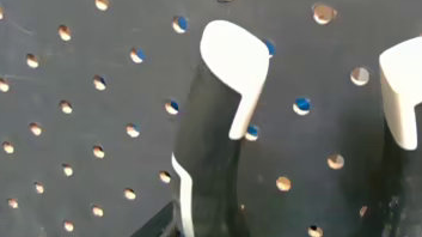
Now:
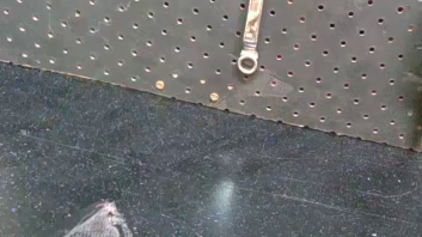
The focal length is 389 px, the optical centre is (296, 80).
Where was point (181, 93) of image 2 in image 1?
out of view
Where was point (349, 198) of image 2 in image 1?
out of view
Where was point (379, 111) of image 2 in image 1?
out of view
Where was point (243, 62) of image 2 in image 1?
out of view
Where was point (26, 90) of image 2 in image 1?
out of view
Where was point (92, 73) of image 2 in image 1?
out of view
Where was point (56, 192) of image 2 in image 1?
out of view
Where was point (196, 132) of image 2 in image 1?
out of view
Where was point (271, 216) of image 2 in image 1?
out of view
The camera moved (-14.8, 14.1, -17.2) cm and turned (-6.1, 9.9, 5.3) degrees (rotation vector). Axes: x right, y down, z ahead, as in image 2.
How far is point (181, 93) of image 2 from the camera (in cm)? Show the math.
In image 1: out of view, so can't triangulate
Estimated depth ≈ 36.9 cm
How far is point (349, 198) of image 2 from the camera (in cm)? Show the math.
In image 1: out of view, so can't triangulate
Estimated depth ≈ 31.0 cm
